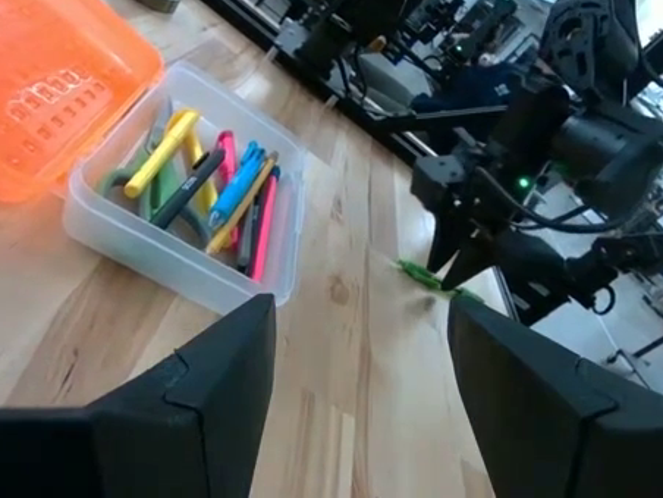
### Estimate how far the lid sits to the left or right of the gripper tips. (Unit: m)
0.210 m left

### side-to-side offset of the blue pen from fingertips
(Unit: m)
0.069 m left

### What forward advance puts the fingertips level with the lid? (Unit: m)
Approximately 0.213 m

